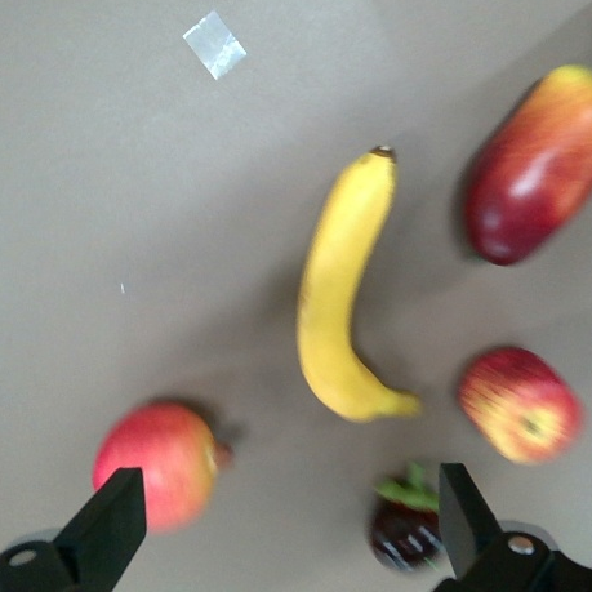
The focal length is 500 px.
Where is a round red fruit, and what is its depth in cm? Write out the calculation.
Position in the image: (156, 463)
Endpoints: (116, 424), (209, 496)
Apparent size = √((209 - 116)² + (496 - 424)²) = 118 px
Actual size ≈ 7.5 cm
Distance from the camera = focal length · actual size / apparent size = 500 · 7.5 / 118 = 31.8 cm
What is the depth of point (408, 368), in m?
0.37
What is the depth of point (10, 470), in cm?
36.2
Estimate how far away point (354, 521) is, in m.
0.41
